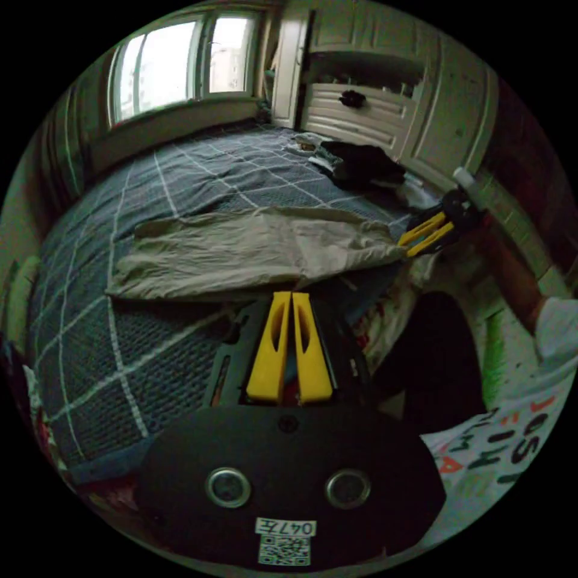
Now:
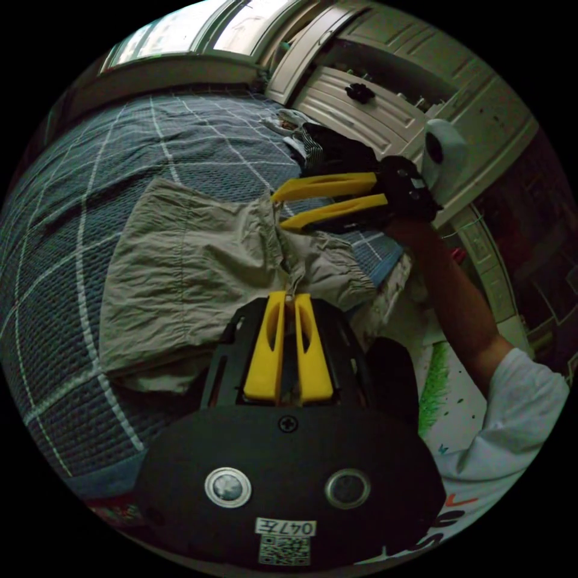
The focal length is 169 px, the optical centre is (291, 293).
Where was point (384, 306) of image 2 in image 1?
[423, 267]
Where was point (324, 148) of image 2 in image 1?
[344, 159]
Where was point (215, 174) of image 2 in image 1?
[274, 195]
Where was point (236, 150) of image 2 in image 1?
[278, 176]
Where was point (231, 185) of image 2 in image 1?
[288, 200]
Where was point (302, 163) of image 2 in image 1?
[331, 175]
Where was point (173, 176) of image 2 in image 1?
[246, 199]
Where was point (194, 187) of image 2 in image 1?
[264, 205]
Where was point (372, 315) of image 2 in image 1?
[414, 272]
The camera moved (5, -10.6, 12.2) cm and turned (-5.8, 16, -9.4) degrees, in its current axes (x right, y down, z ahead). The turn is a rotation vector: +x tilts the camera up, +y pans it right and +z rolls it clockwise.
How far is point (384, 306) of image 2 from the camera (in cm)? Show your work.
In image 1: (423, 267)
Lens distortion: too large to triangulate
Estimated depth: about 39.8 cm
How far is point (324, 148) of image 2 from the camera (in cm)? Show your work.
In image 1: (344, 159)
Lens distortion: too large to triangulate
Estimated depth: about 41.4 cm
